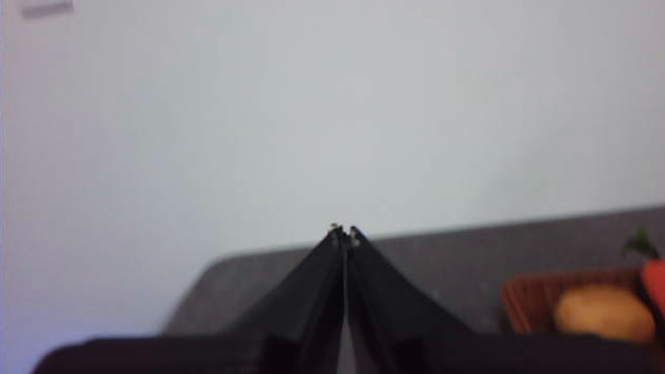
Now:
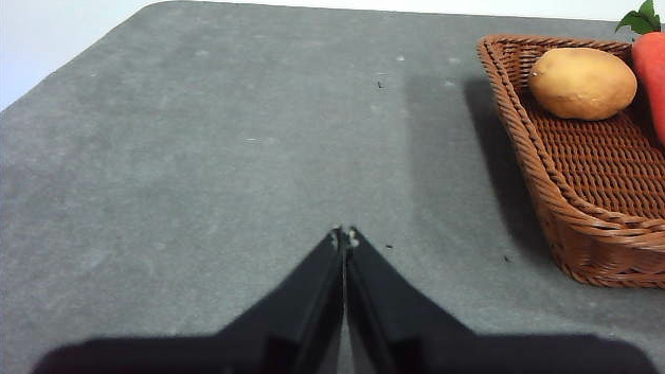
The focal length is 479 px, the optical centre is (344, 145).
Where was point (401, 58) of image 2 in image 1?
[436, 293]
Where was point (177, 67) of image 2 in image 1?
hidden
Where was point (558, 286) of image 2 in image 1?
out of view
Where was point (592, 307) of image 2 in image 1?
out of view
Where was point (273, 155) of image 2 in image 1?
out of view
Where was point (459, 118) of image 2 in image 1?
hidden
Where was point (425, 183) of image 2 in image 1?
out of view
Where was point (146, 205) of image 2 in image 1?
out of view
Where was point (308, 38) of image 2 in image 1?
hidden
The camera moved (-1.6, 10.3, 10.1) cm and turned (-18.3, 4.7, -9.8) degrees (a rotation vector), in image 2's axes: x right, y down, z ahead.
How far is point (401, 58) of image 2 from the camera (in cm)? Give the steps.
Same point in image 1: (436, 293)
Lens distortion: small
Corrected for the turn = (436, 293) rotated by (18.3, -4.7, 9.8) degrees = (380, 145)
Shift in y = 145 − 58 = 87 px
Pixels from centre = 145 − 145 = 0 px
Depth = (focal length × move down − pixels from centre × move ahead) ÷ shift = (479 × 10.3 − 0 × 10.1) ÷ 87 = (4933.7 − 0) ÷ 87 = 4933.7 ÷ 87 = 56.7 cm
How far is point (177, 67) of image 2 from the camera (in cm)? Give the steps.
Same point in image 1: hidden, so can't triangulate
Estimated depth ≈ 51.7 cm
